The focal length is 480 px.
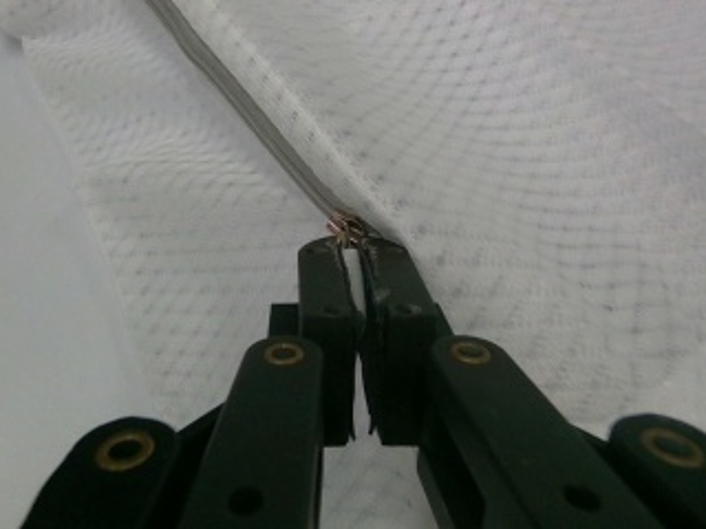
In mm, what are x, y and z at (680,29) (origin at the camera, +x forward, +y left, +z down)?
(144, -94, -68)

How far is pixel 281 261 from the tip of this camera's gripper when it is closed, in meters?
0.03

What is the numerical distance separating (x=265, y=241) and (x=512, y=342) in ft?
0.23

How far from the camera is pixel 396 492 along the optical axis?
10.0cm

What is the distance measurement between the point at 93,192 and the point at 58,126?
45 millimetres

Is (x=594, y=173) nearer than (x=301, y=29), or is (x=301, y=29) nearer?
(x=594, y=173)

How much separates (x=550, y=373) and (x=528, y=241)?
3.9cm

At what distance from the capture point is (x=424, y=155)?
0.477 ft

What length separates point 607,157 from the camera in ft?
0.45

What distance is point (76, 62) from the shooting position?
197 mm

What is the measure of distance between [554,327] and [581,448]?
7.6 centimetres

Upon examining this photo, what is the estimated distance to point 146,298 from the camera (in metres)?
0.15

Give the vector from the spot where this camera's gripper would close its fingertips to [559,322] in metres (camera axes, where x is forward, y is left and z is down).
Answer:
(0.013, -0.051, 0.009)

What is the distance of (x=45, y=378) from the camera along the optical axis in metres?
0.15

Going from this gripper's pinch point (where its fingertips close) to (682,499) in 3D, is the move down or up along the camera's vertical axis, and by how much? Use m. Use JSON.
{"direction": "down", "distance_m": 0.017}

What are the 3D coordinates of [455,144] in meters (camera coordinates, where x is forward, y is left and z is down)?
(0.148, -0.031, -0.037)

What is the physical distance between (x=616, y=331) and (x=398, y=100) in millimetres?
92

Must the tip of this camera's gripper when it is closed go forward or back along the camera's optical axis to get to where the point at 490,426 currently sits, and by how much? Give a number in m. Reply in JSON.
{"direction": "back", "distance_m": 0.056}

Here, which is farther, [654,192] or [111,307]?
[111,307]

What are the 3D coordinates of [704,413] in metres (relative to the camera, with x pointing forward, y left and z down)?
(0.096, -0.067, 0.028)

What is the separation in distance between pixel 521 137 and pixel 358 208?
62mm

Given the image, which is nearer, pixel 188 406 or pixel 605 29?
pixel 188 406

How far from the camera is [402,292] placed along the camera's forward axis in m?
0.08

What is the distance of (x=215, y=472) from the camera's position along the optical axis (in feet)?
0.16

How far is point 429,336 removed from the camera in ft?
0.25
